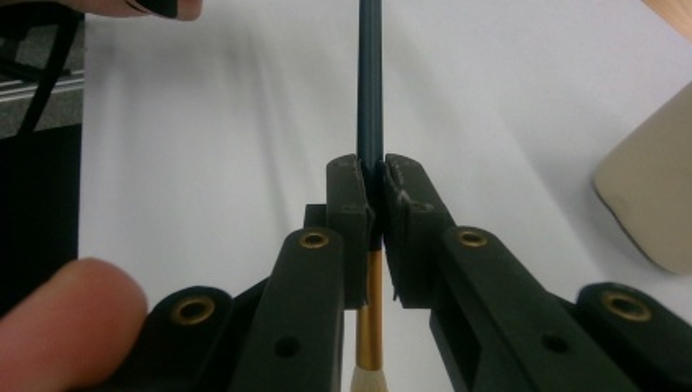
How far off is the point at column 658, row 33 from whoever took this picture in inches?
12.6
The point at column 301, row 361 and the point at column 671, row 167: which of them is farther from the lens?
point at column 671, row 167
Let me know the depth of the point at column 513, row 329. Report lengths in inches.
2.0
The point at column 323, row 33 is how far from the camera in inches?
11.8
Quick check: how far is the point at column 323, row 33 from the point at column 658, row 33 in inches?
11.9
